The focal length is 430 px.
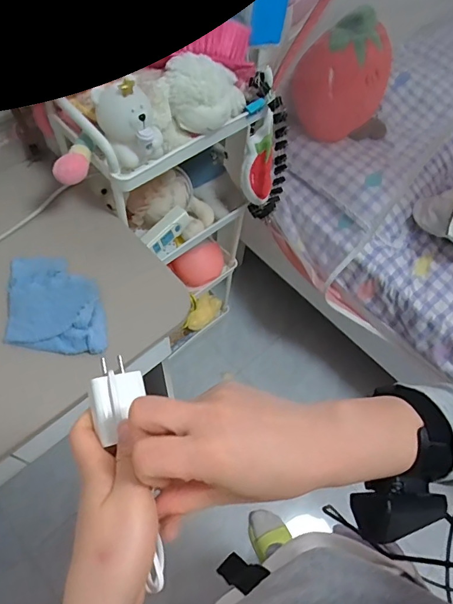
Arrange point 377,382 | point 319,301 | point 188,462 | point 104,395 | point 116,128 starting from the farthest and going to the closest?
point 377,382 → point 319,301 → point 116,128 → point 104,395 → point 188,462

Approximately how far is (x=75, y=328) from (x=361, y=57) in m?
0.935

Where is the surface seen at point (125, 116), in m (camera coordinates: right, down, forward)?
(-0.148, -0.273, 0.637)

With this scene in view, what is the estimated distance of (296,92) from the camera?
1110 mm

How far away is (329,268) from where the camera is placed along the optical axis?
3.849ft

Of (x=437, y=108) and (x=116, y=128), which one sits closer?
(x=116, y=128)

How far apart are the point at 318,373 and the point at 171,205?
0.805 m

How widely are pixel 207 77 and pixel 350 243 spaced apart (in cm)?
59.3

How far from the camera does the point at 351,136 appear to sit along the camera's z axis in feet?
3.960

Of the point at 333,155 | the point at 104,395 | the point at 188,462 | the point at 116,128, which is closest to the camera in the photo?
the point at 188,462

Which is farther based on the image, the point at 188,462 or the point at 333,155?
the point at 333,155

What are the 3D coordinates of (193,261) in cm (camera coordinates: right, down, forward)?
(-9.6, -11.6, 124.0)

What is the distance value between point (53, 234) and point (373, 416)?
26.28 inches

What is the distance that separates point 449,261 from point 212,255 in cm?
63.3

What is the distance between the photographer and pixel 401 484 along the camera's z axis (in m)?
0.291

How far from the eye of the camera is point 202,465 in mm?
232

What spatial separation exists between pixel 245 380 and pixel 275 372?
0.104 meters

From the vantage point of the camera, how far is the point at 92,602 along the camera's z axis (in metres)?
0.226

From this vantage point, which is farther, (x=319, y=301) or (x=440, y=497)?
(x=319, y=301)

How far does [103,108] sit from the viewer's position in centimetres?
64.2

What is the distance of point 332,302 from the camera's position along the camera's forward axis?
1.223 metres

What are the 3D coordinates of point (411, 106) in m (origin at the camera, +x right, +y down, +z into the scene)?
(0.551, -0.584, 1.285)

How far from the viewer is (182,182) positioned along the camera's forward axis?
0.965m
